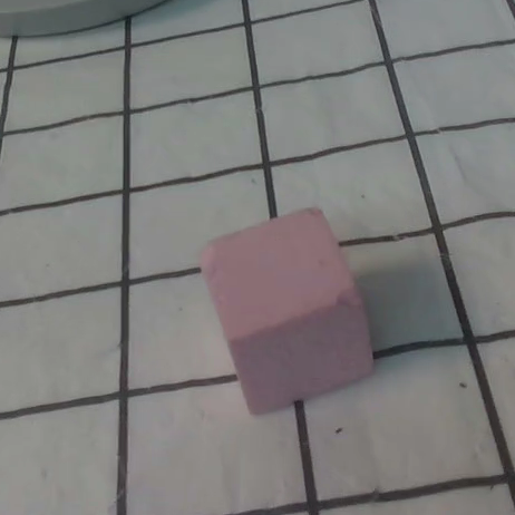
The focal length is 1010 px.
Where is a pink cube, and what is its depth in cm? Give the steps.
Pixel: (293, 309)
Edge pixels: (261, 223), (318, 395)
Size in the image = √((318 − 261)² + (395 − 223)²) = 181 px
Physical size ≈ 4.7 cm
Depth = focal length × physical size / size in the image = 1010 × 4.7 / 181 = 26.2 cm
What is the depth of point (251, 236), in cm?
26.5
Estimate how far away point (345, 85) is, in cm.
35.3
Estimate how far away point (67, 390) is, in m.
0.287
